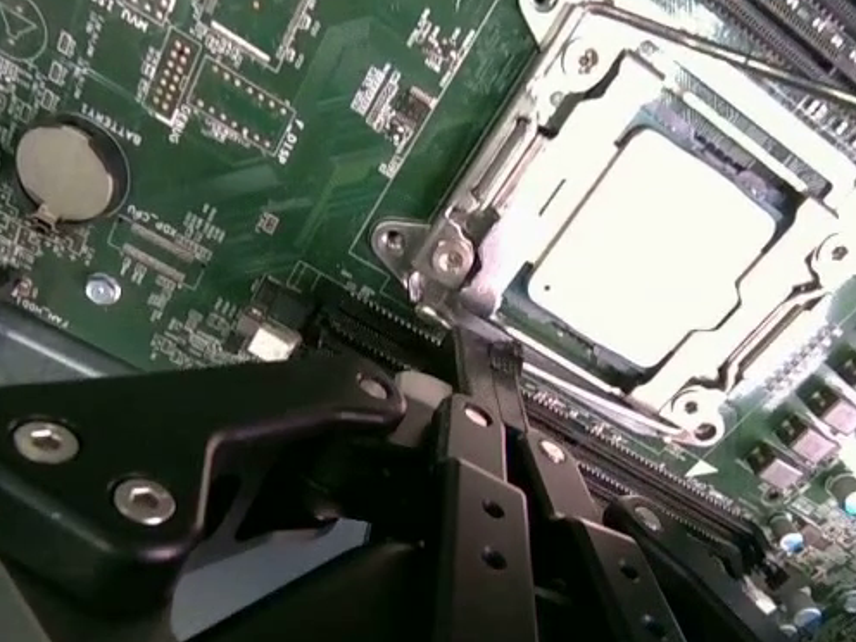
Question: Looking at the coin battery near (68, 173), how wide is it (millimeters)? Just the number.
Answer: 23

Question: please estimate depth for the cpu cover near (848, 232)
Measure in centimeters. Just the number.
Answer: 14

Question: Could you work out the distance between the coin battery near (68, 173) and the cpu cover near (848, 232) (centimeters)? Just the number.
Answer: 17

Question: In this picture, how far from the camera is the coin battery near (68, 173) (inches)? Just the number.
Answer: 6

